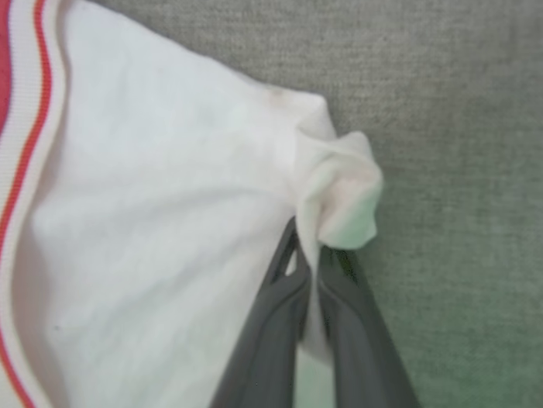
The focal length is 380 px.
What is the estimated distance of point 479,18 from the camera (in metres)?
0.085

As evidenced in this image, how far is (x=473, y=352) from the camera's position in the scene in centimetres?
9.0

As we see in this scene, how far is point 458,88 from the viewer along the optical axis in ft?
0.284

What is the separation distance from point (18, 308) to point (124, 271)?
1.34 inches

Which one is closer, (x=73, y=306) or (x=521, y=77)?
(x=521, y=77)

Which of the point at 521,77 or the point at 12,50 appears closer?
the point at 521,77

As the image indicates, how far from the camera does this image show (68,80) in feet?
0.349

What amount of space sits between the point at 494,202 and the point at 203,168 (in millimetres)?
73

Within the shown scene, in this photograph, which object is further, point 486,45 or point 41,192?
point 41,192

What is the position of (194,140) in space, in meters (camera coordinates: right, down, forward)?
(-0.020, -0.017, 0.100)

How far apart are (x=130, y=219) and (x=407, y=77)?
0.080 metres

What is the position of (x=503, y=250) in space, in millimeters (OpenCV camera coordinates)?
(56, 11, 86)

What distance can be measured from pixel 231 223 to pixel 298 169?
2.3 centimetres

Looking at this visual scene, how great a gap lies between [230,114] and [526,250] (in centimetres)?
8.0

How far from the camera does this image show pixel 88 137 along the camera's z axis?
107 millimetres

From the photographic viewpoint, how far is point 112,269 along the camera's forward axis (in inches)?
4.17

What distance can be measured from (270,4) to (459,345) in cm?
9.9

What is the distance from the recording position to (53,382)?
0.359 ft

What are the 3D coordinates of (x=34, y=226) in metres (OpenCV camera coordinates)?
(-0.064, 0.006, 0.108)

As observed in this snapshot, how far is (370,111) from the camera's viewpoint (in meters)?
0.092

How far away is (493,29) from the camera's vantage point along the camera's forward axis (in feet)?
0.276
